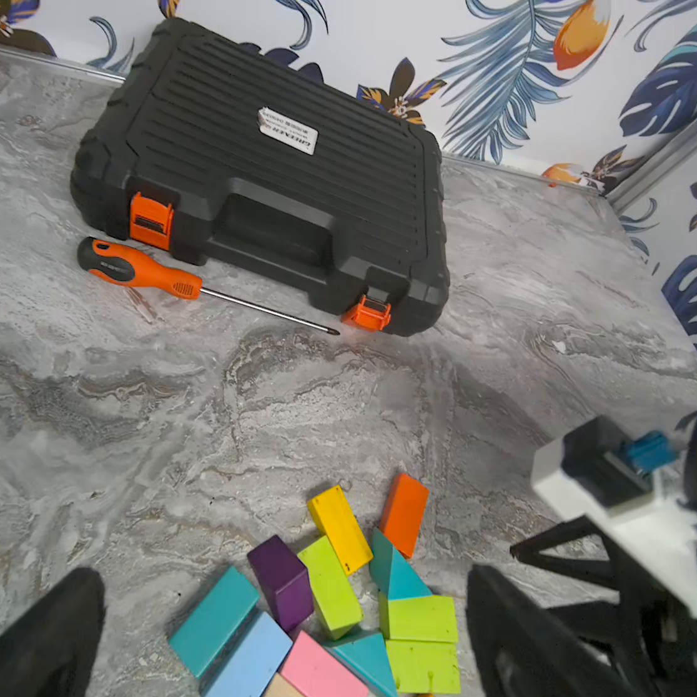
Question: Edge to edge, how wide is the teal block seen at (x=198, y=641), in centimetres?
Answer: 3.0 cm.

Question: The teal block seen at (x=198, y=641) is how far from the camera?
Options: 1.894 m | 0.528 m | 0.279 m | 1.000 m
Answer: 0.279 m

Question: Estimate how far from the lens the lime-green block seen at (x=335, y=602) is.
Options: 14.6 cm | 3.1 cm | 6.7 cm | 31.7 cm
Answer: 31.7 cm

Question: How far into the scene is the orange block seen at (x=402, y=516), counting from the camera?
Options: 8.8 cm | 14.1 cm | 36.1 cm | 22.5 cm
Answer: 36.1 cm

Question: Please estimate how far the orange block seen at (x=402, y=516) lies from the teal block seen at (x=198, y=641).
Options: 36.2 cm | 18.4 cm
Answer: 18.4 cm

